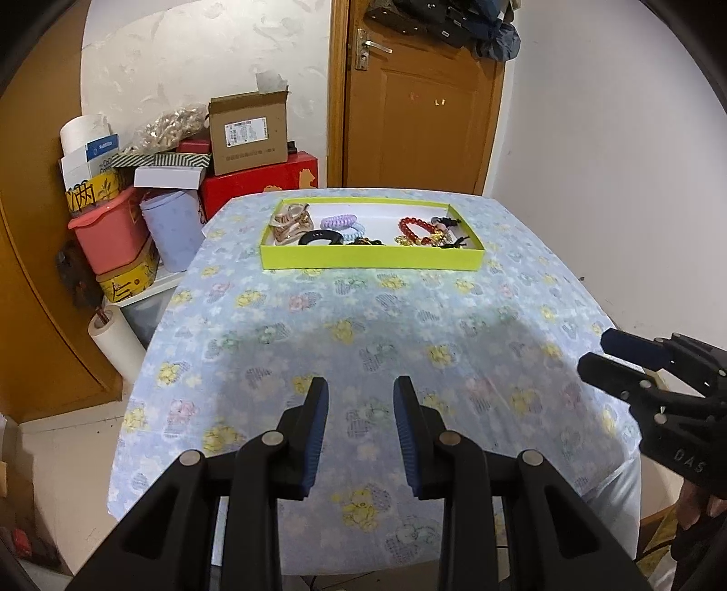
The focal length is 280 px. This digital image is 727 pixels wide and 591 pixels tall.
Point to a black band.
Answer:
(320,234)

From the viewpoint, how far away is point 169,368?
0.213m

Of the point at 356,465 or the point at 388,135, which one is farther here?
the point at 388,135

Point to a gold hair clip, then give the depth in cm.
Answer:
(291,222), 34.3 cm

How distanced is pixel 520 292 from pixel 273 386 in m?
0.308

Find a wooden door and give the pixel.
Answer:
(418,105)

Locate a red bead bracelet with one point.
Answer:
(412, 225)

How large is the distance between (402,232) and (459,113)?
109.7 cm

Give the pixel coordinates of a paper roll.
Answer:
[118,341]

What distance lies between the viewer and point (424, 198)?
0.523 metres

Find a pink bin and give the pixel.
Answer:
(108,234)

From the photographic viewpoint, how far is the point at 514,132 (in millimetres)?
1103

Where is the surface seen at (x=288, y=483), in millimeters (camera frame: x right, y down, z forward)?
(-19, 46, 64)

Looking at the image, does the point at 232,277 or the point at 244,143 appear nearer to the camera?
the point at 232,277

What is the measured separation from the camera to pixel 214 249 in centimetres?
36.0

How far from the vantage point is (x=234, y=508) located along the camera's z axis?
0.049 meters

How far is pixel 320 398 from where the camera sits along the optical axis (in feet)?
0.338

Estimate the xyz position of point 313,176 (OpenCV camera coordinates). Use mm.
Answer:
(-158, -466, 873)

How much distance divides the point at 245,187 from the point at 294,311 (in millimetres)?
707

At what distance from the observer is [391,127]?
0.960m

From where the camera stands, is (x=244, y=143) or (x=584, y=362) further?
(x=244, y=143)

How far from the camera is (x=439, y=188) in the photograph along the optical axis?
1278 mm

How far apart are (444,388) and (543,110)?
1.484m
